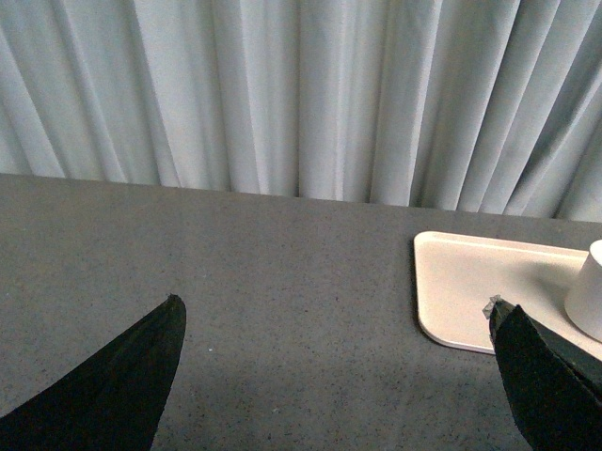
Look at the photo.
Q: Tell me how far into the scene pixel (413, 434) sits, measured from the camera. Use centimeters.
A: 31.5 cm
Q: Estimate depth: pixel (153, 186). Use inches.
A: 29.3 in
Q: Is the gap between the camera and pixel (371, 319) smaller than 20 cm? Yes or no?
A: no
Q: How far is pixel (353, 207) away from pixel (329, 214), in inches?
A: 2.1 in
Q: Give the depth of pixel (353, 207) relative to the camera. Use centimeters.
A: 68.0 cm
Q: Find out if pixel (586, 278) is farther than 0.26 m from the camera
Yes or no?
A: yes
